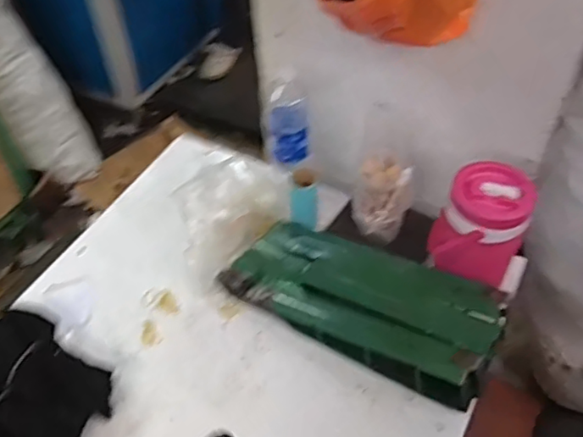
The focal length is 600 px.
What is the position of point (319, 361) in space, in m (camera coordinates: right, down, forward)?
(0.049, 0.246, 1.032)

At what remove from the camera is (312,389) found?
3.323 feet

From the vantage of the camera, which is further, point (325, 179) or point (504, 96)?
point (325, 179)

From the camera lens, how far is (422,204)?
136.8 centimetres

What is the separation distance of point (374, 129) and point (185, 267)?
0.500 m

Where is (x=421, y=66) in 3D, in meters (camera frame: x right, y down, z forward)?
(0.249, -0.291, 1.145)

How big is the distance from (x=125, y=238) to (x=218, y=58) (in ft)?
5.724

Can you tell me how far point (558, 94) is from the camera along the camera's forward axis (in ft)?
3.502

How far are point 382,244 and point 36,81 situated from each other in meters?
1.531

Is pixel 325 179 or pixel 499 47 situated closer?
pixel 499 47

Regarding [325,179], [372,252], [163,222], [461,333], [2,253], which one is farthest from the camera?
[2,253]

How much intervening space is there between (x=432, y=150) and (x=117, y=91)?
5.712 ft

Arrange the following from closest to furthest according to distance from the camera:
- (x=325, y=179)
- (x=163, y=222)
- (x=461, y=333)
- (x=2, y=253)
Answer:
(x=461, y=333), (x=163, y=222), (x=325, y=179), (x=2, y=253)

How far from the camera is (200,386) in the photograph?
3.347 ft

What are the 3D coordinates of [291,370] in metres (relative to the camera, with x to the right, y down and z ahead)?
(0.001, 0.262, 1.033)

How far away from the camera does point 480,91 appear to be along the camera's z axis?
1.125m

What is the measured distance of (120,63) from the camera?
2539 mm

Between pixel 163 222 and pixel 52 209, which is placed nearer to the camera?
pixel 163 222

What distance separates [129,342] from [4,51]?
4.546 ft

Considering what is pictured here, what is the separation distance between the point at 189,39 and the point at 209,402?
2.039 meters

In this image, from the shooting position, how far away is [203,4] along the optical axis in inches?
103.33

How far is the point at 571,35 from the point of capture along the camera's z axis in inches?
38.55

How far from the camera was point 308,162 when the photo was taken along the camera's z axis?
1424 millimetres
